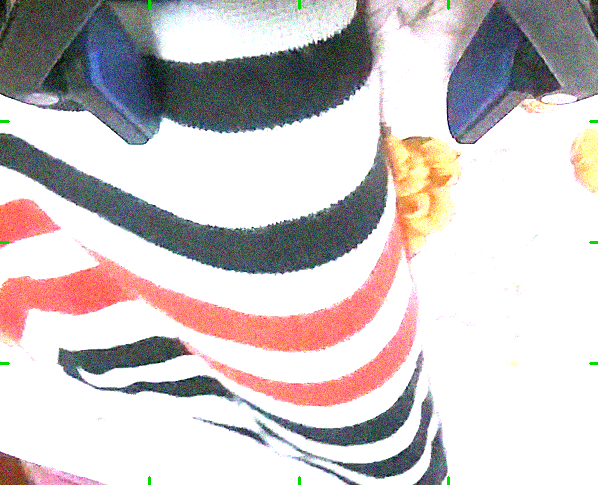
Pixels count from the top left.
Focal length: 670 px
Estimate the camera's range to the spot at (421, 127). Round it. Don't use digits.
twenty-one centimetres
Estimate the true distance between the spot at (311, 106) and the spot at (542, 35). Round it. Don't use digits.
six centimetres
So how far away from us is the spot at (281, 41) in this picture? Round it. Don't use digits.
thirteen centimetres
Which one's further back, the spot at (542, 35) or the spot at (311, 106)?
the spot at (311, 106)
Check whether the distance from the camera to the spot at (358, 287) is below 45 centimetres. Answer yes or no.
yes
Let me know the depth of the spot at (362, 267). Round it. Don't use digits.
eighteen centimetres
